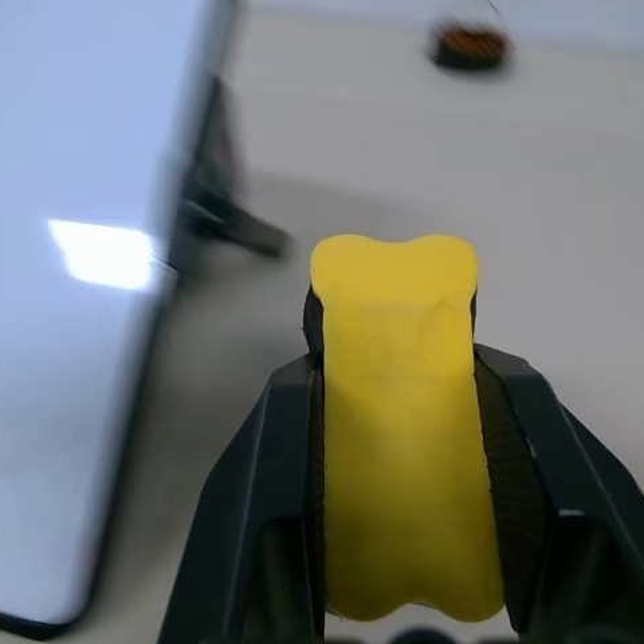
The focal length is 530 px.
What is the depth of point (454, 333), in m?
0.092
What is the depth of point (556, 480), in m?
0.064
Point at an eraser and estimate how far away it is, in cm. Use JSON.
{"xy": [399, 471], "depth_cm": 8.1}
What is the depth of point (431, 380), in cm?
8.7
